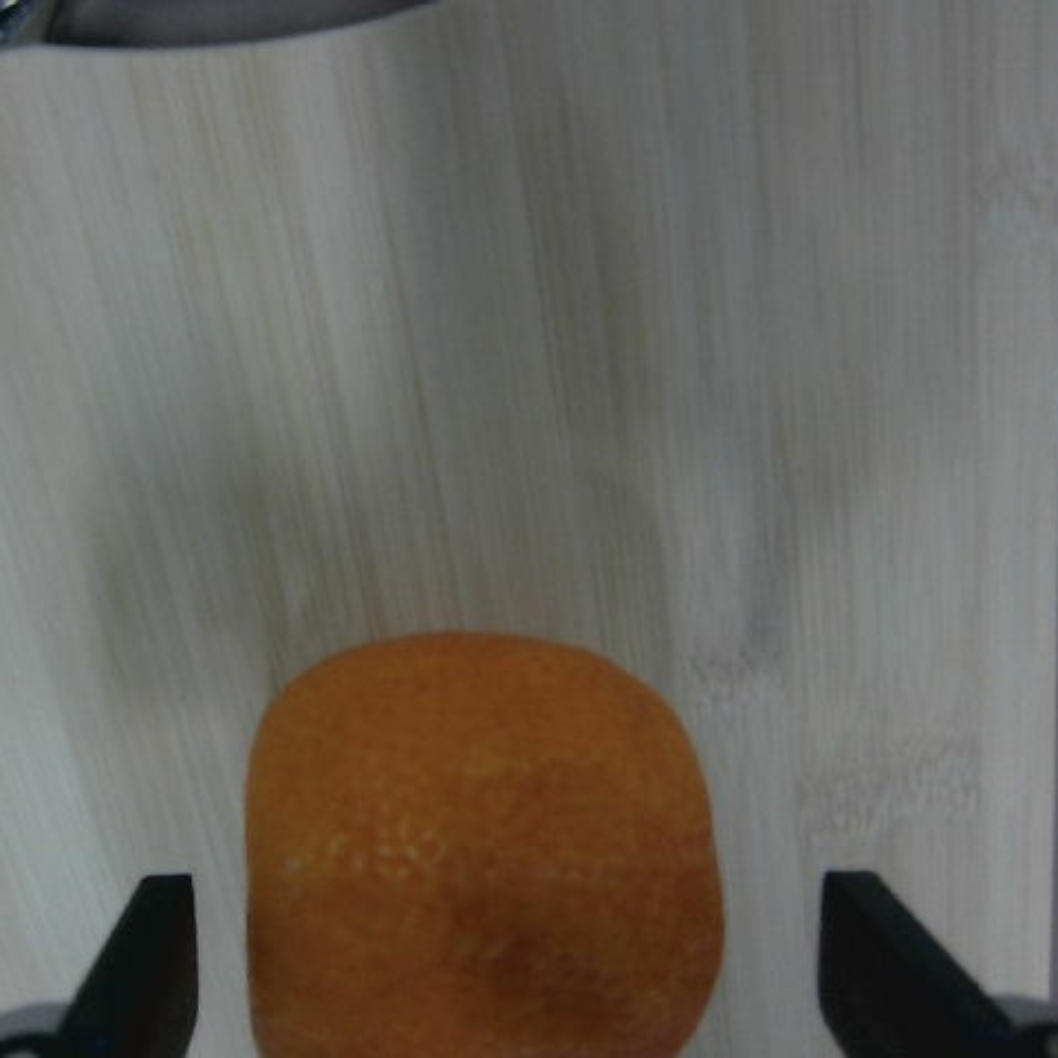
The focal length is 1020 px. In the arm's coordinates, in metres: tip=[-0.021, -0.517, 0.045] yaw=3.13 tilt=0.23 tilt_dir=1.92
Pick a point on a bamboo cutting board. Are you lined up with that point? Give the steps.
Bamboo cutting board: pixel (622, 329)
Spot straight below the gripper: (475, 801)
Offset right in the image ~ 0.023 m
Offset up in the image ~ 0.085 m
Image right, in the arm's axes = (cos(yaw), sin(yaw)) = (cos(3.13), sin(3.13)) = (-1.000, 0.012)
Image up, in the arm's axes = (-sin(yaw), cos(yaw)) = (-0.012, -1.000)
Move = offset right * image right + offset up * image up = 0.023 * (-1.000, 0.012) + 0.085 * (-0.012, -1.000) = (-0.024, -0.085) m
Target = tip + move = (-0.021, -0.517) + (-0.024, -0.085) = (-0.045, -0.602) m
Length of the move = sqrt((-0.024)**2 + (-0.085)**2) = 0.088 m
Lined up (within 0.02 m)? 0.088 >= 0.02, so no
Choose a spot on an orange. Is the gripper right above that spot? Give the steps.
Orange: pixel (486, 869)
Spot straight below the gripper: (475, 801)
Offset right in the image ~ -0.006 m
Offset up in the image ~ 0.026 m (measured parallel to the ground, though from here the point appears below the landing spot)
Image right, in the arm's axes = (cos(yaw), sin(yaw)) = (cos(3.13), sin(3.13)) = (-1.000, 0.012)
Image up, in the arm's axes = (-sin(yaw), cos(yaw)) = (-0.012, -1.000)
Move = offset right * image right + offset up * image up = -0.006 * (-1.000, 0.012) + 0.026 * (-0.012, -1.000) = (0.006, -0.026) m
Target = tip + move = (-0.021, -0.517) + (0.006, -0.026) = (-0.015, -0.543) m
Length of the move = sqrt(0.006**2 + (-0.026)**2) = 0.027 m
Lined up (within 0.02 m)? 0.027 >= 0.02, so no
